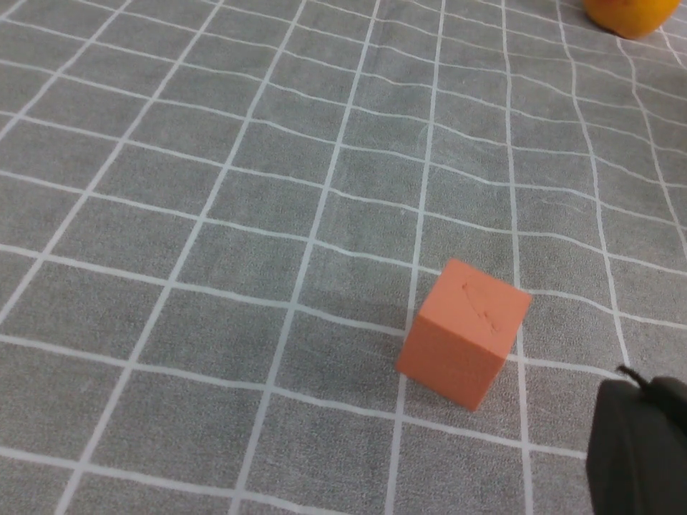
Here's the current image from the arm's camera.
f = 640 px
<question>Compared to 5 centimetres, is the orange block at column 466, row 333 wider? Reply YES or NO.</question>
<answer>NO</answer>
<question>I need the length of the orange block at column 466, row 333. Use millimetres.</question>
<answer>about 48 millimetres</answer>
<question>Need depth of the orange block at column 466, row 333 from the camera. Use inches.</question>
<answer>about 8.9 inches</answer>
